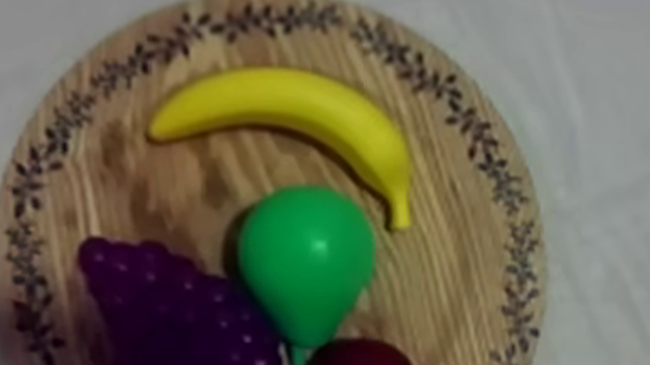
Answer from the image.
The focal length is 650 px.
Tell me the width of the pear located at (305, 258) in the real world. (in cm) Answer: 6.7
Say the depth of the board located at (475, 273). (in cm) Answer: 39.6
